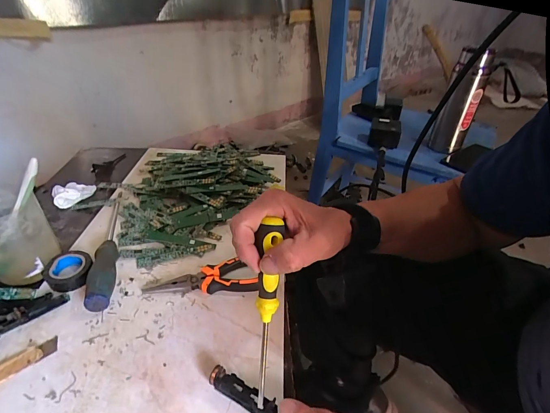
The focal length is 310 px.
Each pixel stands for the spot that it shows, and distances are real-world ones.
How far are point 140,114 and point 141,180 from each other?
0.712 metres

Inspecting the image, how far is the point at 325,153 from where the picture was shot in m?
0.831

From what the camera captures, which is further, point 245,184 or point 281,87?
point 281,87

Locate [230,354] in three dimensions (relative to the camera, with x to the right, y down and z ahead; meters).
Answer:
(-0.046, 0.154, 0.325)

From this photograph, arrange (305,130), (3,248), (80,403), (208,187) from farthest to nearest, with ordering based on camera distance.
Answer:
1. (305,130)
2. (208,187)
3. (3,248)
4. (80,403)

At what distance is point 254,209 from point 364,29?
67.0cm

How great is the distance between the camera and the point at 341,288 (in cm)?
30.4

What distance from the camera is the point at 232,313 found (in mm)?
362

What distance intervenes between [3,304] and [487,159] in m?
0.567

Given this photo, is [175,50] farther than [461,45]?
No

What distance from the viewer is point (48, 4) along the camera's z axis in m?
0.912

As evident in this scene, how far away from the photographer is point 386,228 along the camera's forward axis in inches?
12.78

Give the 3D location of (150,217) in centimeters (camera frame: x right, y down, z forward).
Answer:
(-18.7, 1.7, 46.8)

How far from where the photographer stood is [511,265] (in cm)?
41.5

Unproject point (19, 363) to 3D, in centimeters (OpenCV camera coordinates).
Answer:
(-24.6, 15.1, 30.2)

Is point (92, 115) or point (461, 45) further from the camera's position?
point (461, 45)

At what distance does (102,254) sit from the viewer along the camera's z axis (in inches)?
15.30

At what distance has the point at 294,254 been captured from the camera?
236 mm

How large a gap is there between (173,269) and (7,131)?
36.96 inches

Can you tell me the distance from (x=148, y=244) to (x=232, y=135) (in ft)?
3.122

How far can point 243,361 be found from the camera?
0.319 meters

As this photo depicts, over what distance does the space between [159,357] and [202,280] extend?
9.7 centimetres

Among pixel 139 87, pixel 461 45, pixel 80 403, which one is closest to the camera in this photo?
pixel 80 403
